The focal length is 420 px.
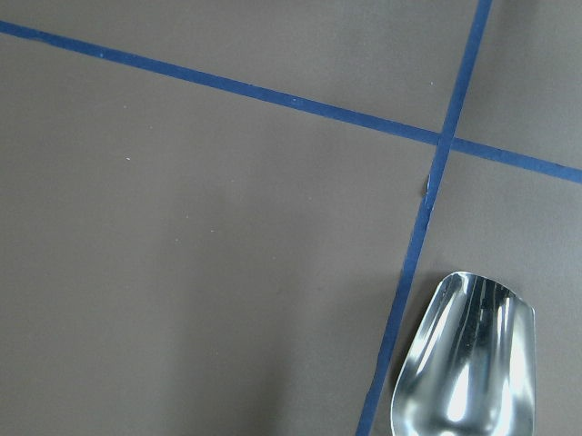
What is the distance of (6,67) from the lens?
354 mm

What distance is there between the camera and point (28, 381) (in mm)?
346

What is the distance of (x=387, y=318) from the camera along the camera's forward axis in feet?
1.08

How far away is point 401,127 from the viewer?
330 mm

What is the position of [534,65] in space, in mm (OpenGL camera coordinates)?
(188, 117, -325)

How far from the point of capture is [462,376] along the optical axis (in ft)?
1.01

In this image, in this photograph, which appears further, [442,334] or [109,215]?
[109,215]

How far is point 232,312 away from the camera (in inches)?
13.25

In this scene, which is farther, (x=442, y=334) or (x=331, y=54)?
(x=331, y=54)

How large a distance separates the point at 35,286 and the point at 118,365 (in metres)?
0.10

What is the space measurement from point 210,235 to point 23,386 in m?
0.20

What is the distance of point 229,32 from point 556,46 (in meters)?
0.26

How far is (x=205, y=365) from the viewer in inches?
13.27

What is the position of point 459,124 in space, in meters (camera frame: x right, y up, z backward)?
(0.131, 0.072, -0.328)

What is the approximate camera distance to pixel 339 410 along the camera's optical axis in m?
0.33

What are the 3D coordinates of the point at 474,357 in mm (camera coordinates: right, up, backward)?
(134, -104, -309)

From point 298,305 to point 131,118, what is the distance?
0.671 feet

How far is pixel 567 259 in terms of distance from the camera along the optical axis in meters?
0.32

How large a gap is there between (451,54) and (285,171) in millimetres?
159

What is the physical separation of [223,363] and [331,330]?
0.09m
